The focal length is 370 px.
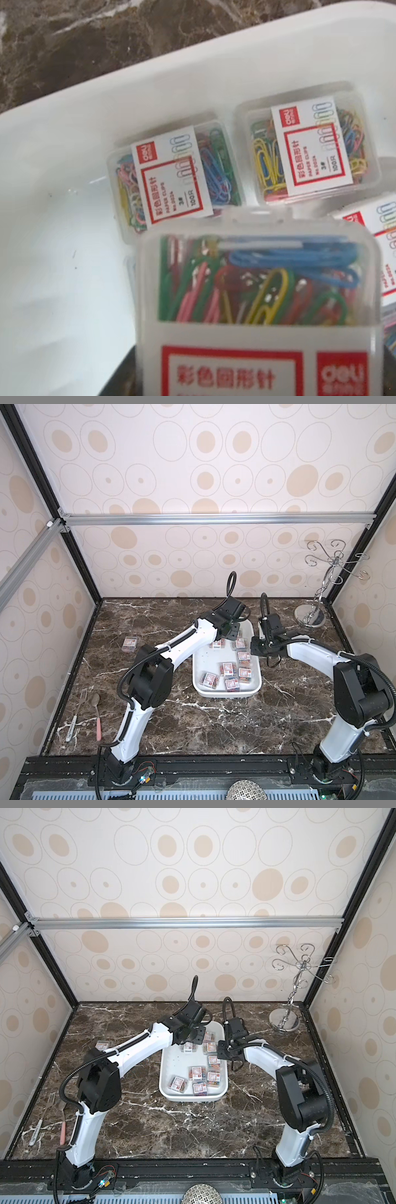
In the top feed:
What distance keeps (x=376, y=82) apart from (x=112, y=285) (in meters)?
0.192

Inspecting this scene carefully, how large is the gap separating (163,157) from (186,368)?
0.465 feet

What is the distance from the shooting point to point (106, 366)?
0.775 ft

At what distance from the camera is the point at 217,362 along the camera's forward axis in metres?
0.076

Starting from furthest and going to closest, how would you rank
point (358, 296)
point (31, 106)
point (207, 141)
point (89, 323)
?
point (89, 323) > point (207, 141) > point (31, 106) > point (358, 296)

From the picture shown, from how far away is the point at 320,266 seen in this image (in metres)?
0.072

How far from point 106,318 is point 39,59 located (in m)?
0.161

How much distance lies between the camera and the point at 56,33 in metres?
0.258

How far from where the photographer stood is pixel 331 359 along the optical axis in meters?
0.072

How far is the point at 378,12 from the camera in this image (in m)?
0.151

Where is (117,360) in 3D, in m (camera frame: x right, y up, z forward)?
(-0.043, -0.085, 0.234)

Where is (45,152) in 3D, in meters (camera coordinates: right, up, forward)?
(-0.077, 0.024, 0.208)

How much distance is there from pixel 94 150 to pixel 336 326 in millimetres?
181

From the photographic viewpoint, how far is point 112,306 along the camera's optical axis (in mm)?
238

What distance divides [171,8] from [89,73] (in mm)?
68

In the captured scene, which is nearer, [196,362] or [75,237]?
[196,362]

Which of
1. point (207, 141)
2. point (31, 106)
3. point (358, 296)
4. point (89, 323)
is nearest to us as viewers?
point (358, 296)

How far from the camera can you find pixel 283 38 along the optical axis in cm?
16.1

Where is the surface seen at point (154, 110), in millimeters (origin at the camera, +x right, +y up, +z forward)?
(-22, 45, 201)

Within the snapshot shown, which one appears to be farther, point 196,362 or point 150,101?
point 150,101

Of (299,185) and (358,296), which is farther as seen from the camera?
(299,185)

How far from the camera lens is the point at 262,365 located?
7.4 cm
